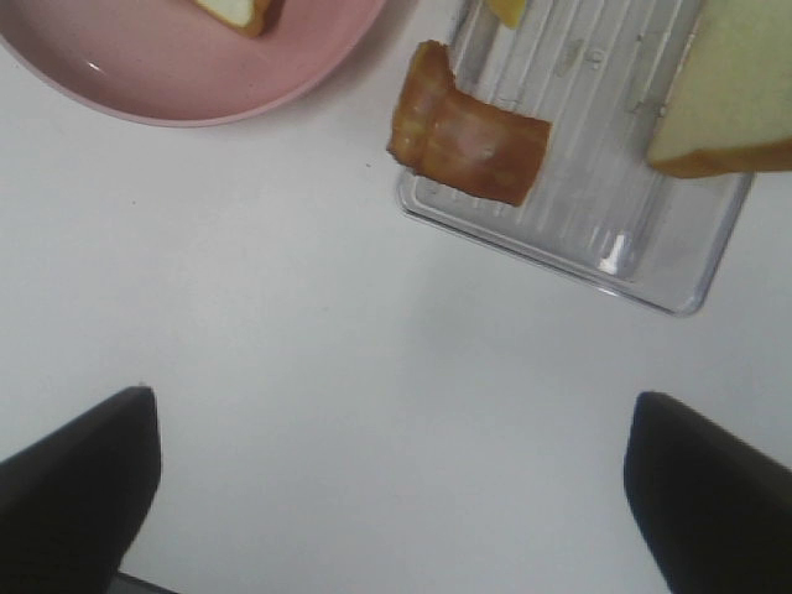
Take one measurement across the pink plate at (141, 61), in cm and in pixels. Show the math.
Actual size ~ 13.8 cm
Edges: (24, 63), (339, 63)
Size in the image = 339 - 24 = 315 px
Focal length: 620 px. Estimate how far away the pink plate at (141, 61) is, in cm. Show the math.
Distance from the camera = focal length * actual size / size in the image = 620 * 13.8 / 315 = 27.2 cm
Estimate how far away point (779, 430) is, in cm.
30.7
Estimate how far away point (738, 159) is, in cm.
23.1
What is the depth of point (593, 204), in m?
0.298
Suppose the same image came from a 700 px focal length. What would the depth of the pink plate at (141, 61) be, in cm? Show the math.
Distance from the camera = focal length * actual size / size in the image = 700 * 13.8 / 315 = 30.7 cm
